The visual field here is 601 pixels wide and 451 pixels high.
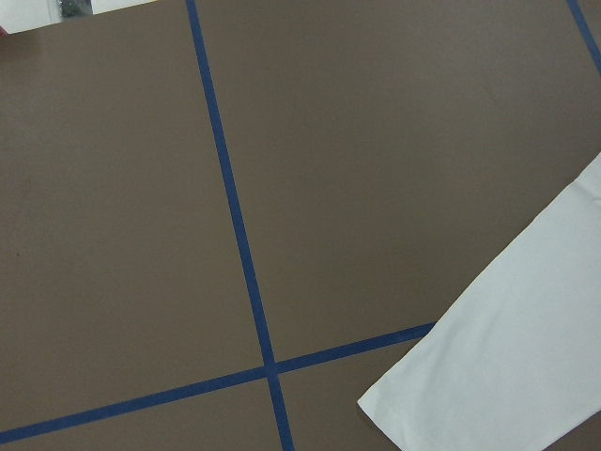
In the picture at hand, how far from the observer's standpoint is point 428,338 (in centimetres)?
39.4

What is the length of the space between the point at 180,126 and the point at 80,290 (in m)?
0.183

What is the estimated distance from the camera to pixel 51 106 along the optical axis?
1.445 feet

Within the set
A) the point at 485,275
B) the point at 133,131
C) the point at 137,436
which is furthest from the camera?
the point at 133,131

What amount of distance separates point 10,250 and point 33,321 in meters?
0.072

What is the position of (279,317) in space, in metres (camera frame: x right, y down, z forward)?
(-0.020, 0.081, 0.399)

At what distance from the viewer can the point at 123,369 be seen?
0.389 metres

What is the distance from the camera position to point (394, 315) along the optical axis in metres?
0.399

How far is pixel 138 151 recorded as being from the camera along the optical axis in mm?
431

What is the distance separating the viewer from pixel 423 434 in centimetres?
37.8

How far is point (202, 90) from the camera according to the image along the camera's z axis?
0.444 meters

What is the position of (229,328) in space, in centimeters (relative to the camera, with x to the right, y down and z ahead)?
(-6.5, 9.1, 39.6)

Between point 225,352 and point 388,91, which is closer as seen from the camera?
point 225,352

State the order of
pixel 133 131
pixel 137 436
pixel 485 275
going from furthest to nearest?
pixel 133 131 → pixel 485 275 → pixel 137 436

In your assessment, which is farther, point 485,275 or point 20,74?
point 20,74

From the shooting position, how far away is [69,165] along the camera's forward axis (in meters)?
0.427

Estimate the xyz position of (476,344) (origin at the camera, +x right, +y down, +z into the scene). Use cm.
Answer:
(15.8, 10.5, 39.3)

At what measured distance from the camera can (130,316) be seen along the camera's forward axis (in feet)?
1.307

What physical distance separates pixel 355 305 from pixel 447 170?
0.526 feet

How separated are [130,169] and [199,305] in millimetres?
150

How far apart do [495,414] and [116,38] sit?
0.517 metres

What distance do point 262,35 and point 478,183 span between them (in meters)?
0.267

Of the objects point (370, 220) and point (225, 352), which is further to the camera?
point (370, 220)
